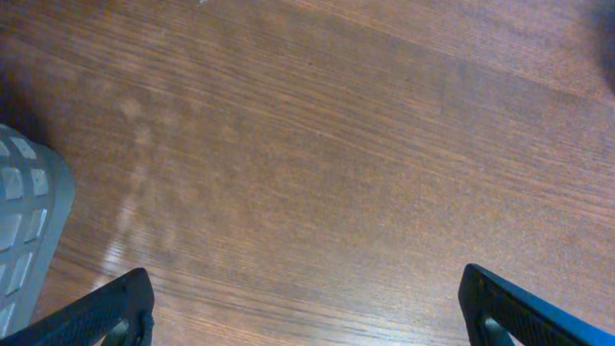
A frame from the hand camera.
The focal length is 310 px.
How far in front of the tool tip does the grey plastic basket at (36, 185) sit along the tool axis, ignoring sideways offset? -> 4.2 inches
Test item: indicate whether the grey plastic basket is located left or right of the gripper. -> left
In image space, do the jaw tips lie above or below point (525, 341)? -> above
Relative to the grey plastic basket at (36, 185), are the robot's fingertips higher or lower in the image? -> lower
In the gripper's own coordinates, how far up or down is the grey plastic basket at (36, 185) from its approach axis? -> 0.9 inches down
